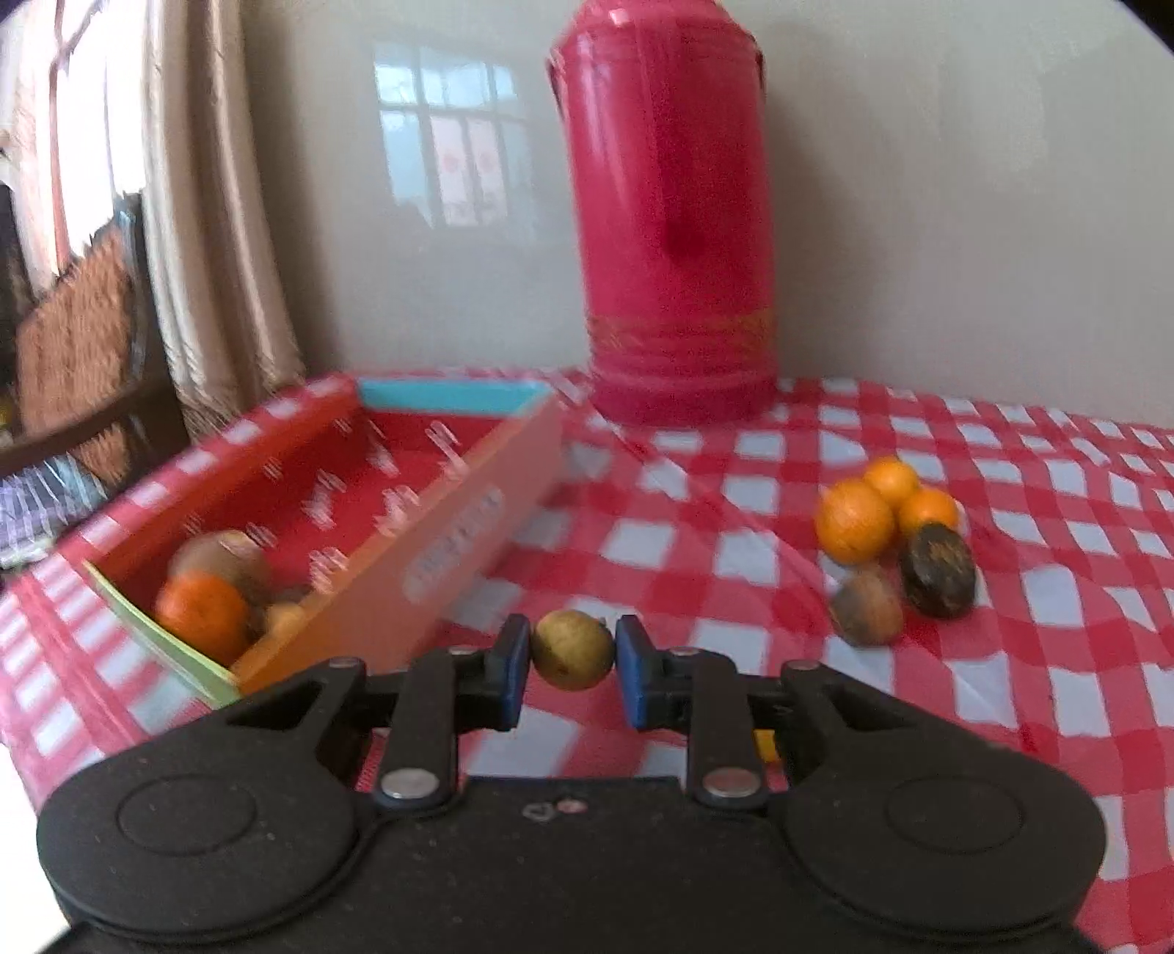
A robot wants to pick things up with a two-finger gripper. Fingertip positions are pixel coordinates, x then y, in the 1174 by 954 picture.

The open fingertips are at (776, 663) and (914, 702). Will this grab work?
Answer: No

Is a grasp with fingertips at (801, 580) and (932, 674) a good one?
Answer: Yes

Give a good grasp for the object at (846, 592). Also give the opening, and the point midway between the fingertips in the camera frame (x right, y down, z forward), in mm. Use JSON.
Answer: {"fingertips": [[801, 609], [925, 642]], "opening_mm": 53, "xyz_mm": [113, 49, 187]}

